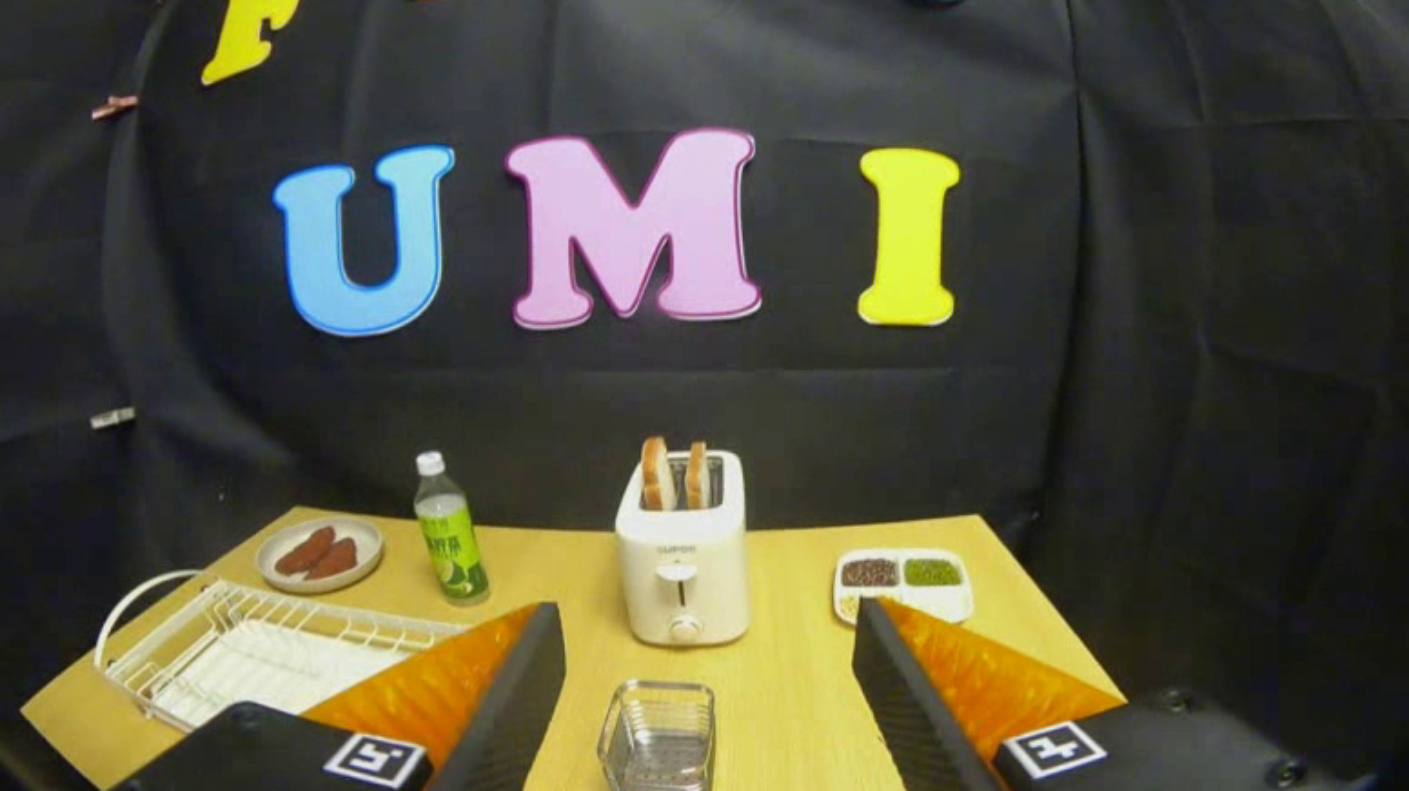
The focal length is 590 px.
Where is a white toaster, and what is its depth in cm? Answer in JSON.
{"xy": [676, 550], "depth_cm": 51.3}
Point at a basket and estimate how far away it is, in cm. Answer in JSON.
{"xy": [256, 644], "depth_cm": 45.7}
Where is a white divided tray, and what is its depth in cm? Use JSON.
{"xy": [943, 599], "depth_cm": 57.9}
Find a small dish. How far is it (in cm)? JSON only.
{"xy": [354, 527], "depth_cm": 76.1}
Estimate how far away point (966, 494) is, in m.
0.926
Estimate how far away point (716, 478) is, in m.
0.661
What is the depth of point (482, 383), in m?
0.838
